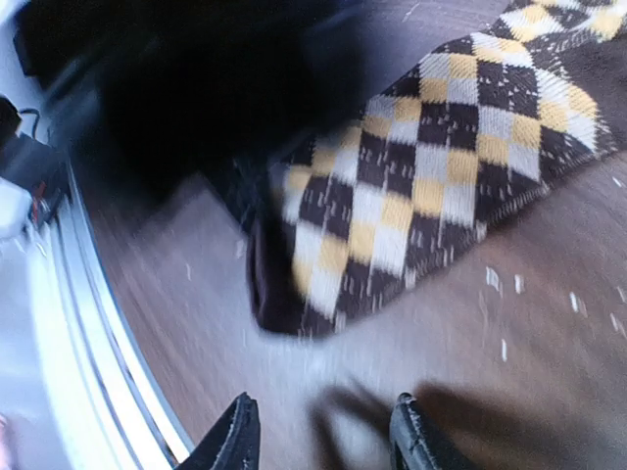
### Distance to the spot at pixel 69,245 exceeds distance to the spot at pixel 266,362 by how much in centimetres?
12.2 cm

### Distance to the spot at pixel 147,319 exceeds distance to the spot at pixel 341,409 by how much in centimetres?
5.8 cm

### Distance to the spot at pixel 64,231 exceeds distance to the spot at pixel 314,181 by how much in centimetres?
12.1 cm

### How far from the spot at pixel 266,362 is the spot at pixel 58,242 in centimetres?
28.0 cm

